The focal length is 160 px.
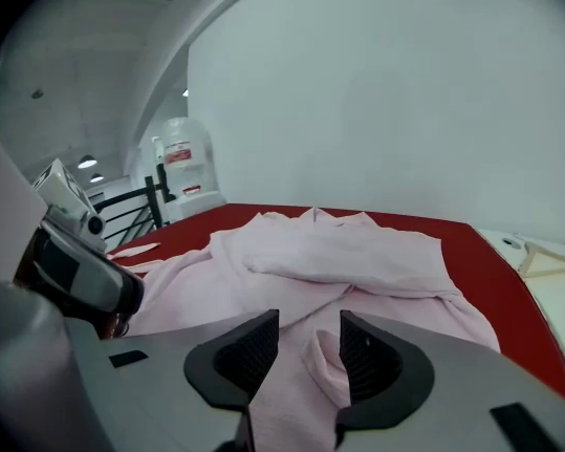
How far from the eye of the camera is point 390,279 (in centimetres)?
17.5

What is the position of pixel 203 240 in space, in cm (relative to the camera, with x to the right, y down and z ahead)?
(-23.6, 4.2, 45.7)

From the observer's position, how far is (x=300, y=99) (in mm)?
536

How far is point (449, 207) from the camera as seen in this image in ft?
1.136

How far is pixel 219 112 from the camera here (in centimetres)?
81.3

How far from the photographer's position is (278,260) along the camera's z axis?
26.7cm

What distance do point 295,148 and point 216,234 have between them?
1.536 feet

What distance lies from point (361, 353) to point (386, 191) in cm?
54.6

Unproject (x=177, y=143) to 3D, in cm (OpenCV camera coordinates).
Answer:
(-58.1, -45.2, 75.7)

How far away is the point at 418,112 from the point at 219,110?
0.977 meters

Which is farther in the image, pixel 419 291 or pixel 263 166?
pixel 263 166

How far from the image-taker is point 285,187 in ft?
2.336

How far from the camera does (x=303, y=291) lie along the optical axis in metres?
0.203

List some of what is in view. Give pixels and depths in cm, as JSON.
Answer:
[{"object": "pink garment", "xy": [329, 253], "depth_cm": 28.2}]

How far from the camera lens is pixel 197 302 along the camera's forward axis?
0.673ft

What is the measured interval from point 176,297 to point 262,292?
0.137m

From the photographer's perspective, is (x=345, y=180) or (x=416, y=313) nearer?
(x=416, y=313)

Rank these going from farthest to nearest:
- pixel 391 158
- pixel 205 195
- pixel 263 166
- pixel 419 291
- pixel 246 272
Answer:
1. pixel 205 195
2. pixel 263 166
3. pixel 391 158
4. pixel 246 272
5. pixel 419 291
